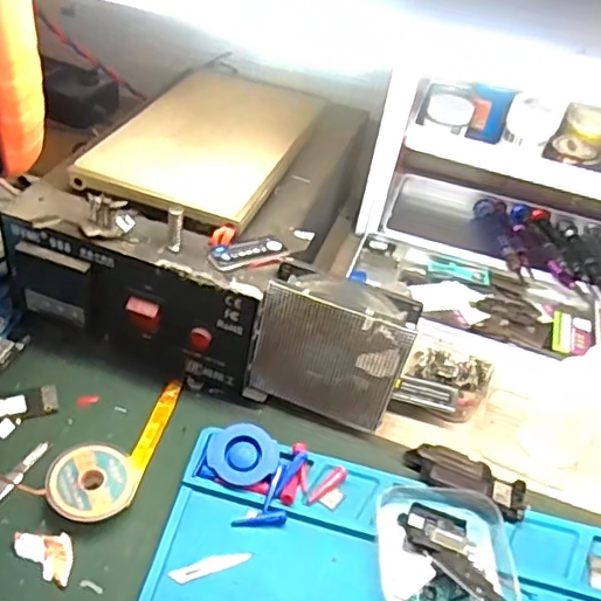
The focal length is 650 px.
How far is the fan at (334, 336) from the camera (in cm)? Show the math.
Opposite edges: (259, 305), (409, 356)
True size ≈ 8.9 cm
Apparent size = √((409 - 259)² + (356 - 305)²) = 158 px
Distance = focal length · true size / apparent size = 650 · 8.9 / 158 = 36.6 cm
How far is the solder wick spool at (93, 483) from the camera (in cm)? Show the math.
Opposite edges: (44, 483), (139, 483)
True size ≈ 4.9 cm
Apparent size = 139 - 44 = 95 px
Distance = focal length · true size / apparent size = 650 · 4.9 / 95 = 33.5 cm
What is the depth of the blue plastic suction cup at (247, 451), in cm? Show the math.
Opposite edges: (204, 455), (280, 455)
True size ≈ 4.1 cm
Apparent size = 280 - 204 = 76 px
Distance = focal length · true size / apparent size = 650 · 4.1 / 76 = 35.1 cm
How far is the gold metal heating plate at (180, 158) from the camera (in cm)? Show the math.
Opposite edges: (68, 176), (325, 103)
True size ≈ 17.9 cm
Apparent size = √((325 - 68)² + (176 - 103)²) = 267 px
Distance = focal length · true size / apparent size = 650 · 17.9 / 267 = 43.6 cm
